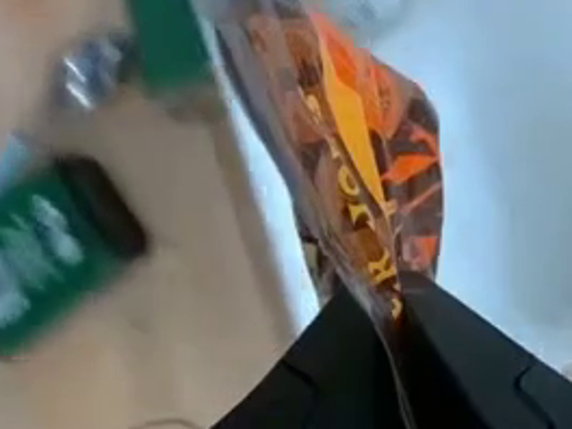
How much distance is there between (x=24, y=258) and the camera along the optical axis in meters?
0.314

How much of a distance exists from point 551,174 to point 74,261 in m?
0.201

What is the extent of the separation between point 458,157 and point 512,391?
224 mm

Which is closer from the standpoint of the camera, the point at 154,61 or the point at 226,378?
the point at 154,61

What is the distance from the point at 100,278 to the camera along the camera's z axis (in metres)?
0.306

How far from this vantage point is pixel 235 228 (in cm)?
31.6

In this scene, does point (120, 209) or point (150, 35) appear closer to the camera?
point (150, 35)

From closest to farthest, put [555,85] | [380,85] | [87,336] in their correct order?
[380,85] → [555,85] → [87,336]

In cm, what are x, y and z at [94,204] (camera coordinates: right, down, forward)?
(-8.2, -0.4, 30.8)

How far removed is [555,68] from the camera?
0.889 feet

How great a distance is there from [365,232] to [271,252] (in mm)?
214

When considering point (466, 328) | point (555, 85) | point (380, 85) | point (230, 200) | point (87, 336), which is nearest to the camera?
point (466, 328)

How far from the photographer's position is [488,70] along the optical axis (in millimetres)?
279

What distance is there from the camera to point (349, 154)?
0.334 feet

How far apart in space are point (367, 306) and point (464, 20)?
0.219 m

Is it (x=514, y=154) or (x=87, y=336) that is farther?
(x=87, y=336)

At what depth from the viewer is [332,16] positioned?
236 millimetres

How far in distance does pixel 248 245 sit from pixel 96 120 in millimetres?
94

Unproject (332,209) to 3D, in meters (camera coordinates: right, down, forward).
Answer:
(0.007, -0.001, 0.097)

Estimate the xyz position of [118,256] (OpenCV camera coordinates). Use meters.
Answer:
(-0.070, 0.018, 0.304)

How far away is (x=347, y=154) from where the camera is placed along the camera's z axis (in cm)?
10.2

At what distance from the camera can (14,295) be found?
0.316m

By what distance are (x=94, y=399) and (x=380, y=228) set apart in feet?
0.900
